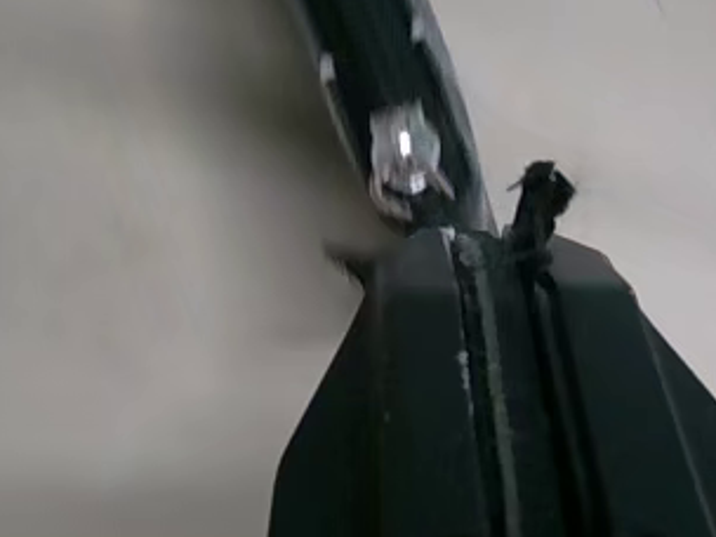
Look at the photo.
Input: I want to know how far the spot at pixel (582, 370) is from the camera.
Output: 67 mm
Input: What is the depth value of the spot at pixel (587, 359)?
Output: 68 mm
Input: Estimate, in the real 3D scene, the distance from the spot at pixel (587, 359) to the spot at pixel (62, 76).
Output: 176 mm
Input: Estimate the camera's range to the spot at pixel (137, 191).
Output: 211 mm
Input: what's the real distance the spot at pixel (582, 370) to the spot at pixel (389, 432)
Output: 15 mm
